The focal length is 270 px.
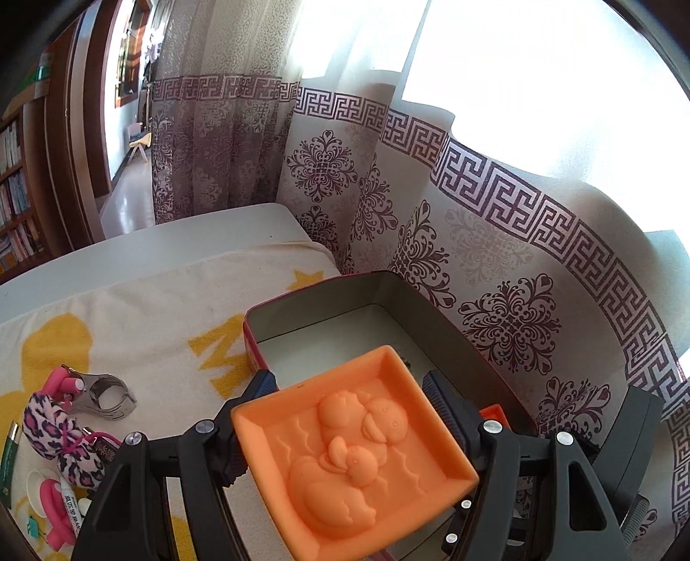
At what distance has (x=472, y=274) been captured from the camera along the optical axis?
9.18 inches

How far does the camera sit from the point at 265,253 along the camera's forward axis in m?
0.35

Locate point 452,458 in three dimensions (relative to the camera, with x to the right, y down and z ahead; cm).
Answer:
(2.8, 4.3, 6.1)

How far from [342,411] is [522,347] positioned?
27.8cm

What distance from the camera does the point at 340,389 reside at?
78 millimetres

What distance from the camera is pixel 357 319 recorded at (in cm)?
29.9

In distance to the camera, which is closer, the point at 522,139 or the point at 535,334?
the point at 522,139

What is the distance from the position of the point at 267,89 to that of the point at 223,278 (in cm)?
34.0

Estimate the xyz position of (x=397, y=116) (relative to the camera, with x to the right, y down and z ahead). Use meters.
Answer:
(0.057, -0.222, 0.253)

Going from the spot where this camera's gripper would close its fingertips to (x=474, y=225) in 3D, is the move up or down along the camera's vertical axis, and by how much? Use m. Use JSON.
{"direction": "up", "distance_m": 0.102}

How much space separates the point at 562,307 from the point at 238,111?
54.0 cm

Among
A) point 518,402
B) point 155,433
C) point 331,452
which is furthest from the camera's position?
point 518,402

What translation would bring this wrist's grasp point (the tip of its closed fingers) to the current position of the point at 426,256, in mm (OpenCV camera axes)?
(75, -81, 115)

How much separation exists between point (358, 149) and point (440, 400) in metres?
0.42

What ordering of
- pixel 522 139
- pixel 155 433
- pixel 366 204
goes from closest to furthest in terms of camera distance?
pixel 522 139
pixel 155 433
pixel 366 204

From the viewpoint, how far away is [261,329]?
0.767 ft

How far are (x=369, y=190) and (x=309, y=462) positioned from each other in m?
0.34

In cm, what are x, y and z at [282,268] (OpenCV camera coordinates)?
(-8.8, -4.6, 34.0)

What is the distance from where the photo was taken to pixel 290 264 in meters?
0.35

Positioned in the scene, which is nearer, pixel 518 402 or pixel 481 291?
pixel 518 402

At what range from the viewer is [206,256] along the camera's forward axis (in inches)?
13.09

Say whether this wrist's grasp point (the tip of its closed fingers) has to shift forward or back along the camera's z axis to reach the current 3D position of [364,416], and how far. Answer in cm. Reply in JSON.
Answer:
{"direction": "back", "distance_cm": 5.9}

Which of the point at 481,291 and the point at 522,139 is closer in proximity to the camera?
the point at 522,139

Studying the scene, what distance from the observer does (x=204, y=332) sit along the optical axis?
0.817ft

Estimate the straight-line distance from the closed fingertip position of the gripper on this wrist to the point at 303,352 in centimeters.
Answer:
13.0

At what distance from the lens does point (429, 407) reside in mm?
73

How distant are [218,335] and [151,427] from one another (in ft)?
0.39
